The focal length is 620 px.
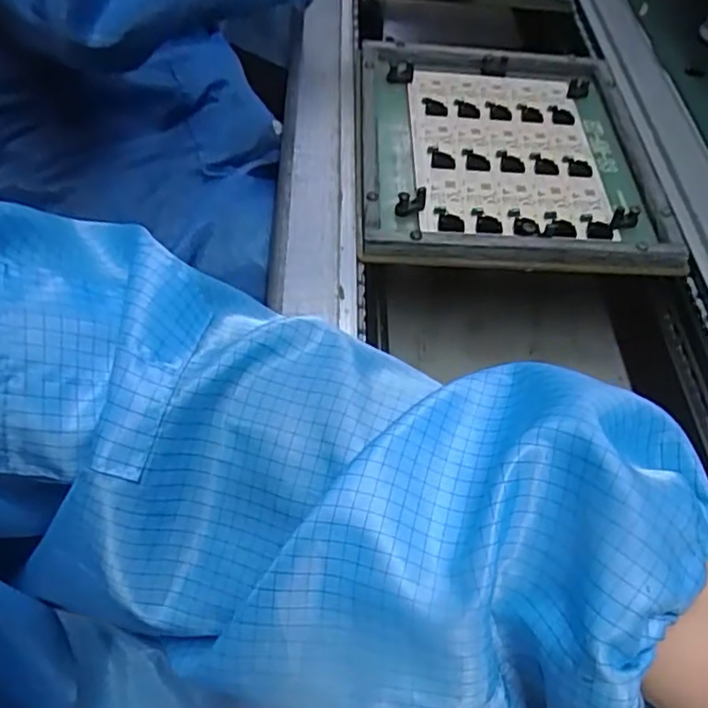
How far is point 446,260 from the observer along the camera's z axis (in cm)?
38.7

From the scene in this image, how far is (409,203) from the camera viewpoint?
41.1cm

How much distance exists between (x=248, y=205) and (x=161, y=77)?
14.1cm

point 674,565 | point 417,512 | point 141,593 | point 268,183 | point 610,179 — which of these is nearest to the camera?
point 674,565

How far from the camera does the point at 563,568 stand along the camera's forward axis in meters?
0.171

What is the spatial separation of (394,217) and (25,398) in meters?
0.263

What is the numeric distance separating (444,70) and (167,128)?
31.1 centimetres

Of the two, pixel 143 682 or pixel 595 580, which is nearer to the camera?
pixel 595 580

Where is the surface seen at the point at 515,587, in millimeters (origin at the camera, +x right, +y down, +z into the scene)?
(51, 74, 182)

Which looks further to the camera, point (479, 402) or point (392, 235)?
point (392, 235)

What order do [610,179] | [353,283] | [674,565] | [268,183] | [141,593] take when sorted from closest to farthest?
[674,565] → [141,593] → [353,283] → [610,179] → [268,183]

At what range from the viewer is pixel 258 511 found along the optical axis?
21.2cm

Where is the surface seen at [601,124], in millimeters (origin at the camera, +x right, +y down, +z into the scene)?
(189, -169, 485)

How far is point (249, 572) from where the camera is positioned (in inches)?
8.22

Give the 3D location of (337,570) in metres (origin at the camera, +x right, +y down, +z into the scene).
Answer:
(-0.005, 0.067, 0.185)

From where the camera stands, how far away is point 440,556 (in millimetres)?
182

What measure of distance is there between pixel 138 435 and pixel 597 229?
32.3 centimetres

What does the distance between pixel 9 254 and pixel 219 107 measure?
0.568 meters

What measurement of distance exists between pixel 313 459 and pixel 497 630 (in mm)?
84

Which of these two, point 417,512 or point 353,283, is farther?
point 353,283

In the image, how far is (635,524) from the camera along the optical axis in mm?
152

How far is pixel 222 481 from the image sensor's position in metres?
0.217

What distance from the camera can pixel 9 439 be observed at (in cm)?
20.8
